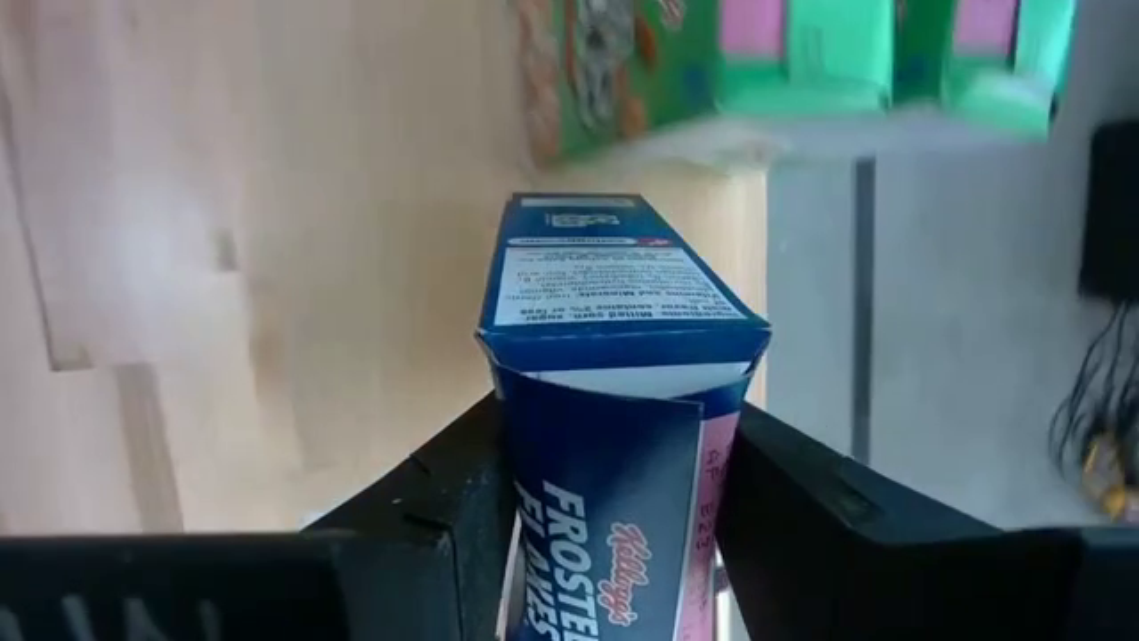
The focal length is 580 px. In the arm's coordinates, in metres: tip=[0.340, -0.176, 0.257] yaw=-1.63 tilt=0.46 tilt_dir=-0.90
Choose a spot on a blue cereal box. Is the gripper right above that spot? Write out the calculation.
Blue cereal box: pixel (623, 339)
Spot straight below the gripper: (488, 351)
Offset right in the picture: about -0.013 m, ignoring height (the point only appears right of the landing spot because of the viewpoint)
Offset up in the picture: about 0.017 m
Picture right, in the arm's axes = (cos(yaw), sin(yaw)) = (cos(-1.63), sin(-1.63)) = (-0.059, -0.998)
Picture up, in the arm's axes = (-sin(yaw), cos(yaw)) = (0.998, -0.059)
Move = offset right * picture right + offset up * picture up = -0.013 * (-0.059, -0.998) + 0.017 * (0.998, -0.059) = (0.018, 0.012) m
Target = tip + move = (0.340, -0.176) + (0.018, 0.012) = (0.358, -0.164) m
Distance to move = sqrt(0.018^2 + 0.012^2) = 0.022 m
Lined up (within 0.02 m)? 0.022 >= 0.02, so no
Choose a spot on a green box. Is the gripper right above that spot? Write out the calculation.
Green box: pixel (983, 47)
Spot straight below the gripper: (488, 351)
Offset right in the picture: about 0.076 m
Offset up in the picture: about 0.075 m
Picture right, in the arm's axes = (cos(yaw), sin(yaw)) = (cos(-1.63), sin(-1.63)) = (-0.059, -0.998)
Picture up, in the arm's axes = (-sin(yaw), cos(yaw)) = (0.998, -0.059)
Move = offset right * picture right + offset up * picture up = 0.076 * (-0.059, -0.998) + 0.075 * (0.998, -0.059) = (0.070, -0.080) m
Target = tip + move = (0.340, -0.176) + (0.070, -0.080) = (0.410, -0.256) m
Distance to move = sqrt(0.070^2 + (-0.080)^2) = 0.106 m
Lined up (within 0.02 m)? 0.106 >= 0.02, so no
